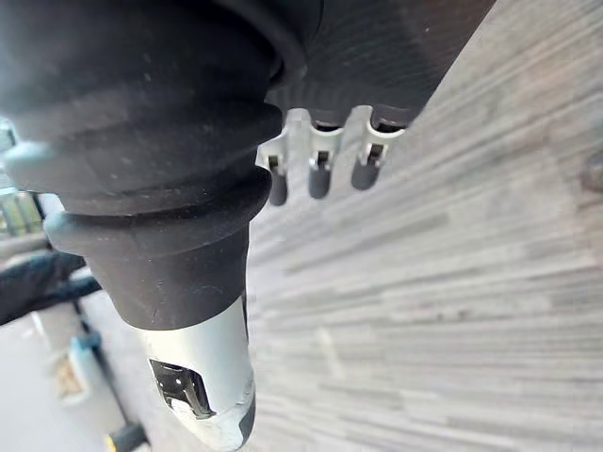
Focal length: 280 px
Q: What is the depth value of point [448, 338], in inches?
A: Roughly 24.5 inches
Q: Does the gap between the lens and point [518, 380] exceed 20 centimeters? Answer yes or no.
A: Yes
